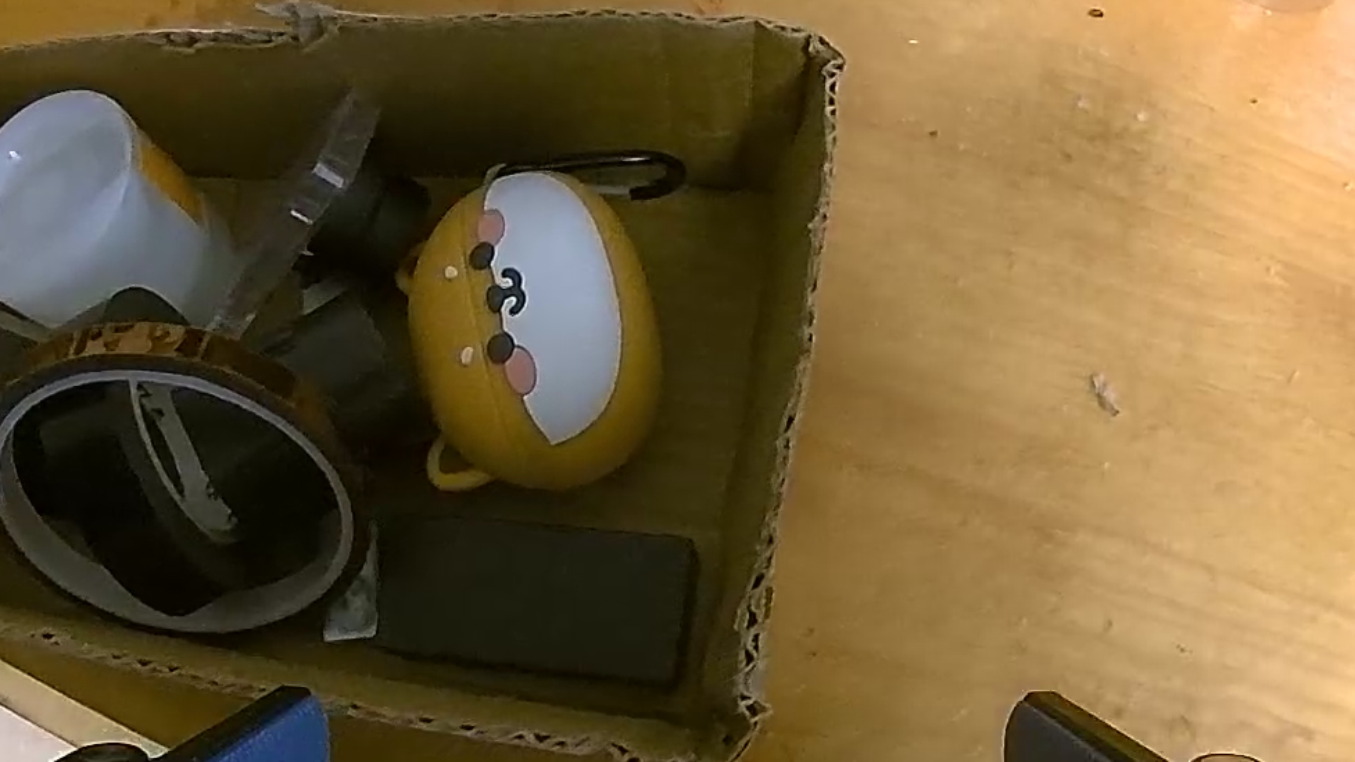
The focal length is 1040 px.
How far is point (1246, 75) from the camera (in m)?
0.261
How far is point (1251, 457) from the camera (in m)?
0.237
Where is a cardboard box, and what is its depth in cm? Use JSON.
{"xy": [741, 96], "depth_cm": 21.2}
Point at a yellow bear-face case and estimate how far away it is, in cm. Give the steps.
Location: (533, 333)
Endpoints: (512, 174), (555, 489)
Apparent span = √((555 − 512)² + (489 − 174)²) = 318 px
Actual span ≈ 6.8 cm
Depth = focal length × actual span ÷ apparent span = 1040 × 6.8 ÷ 318 = 22.2 cm
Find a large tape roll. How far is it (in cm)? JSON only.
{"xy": [171, 478], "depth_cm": 19.5}
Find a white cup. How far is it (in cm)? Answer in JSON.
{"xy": [78, 208], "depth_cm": 20.4}
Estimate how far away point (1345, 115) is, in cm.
25.6
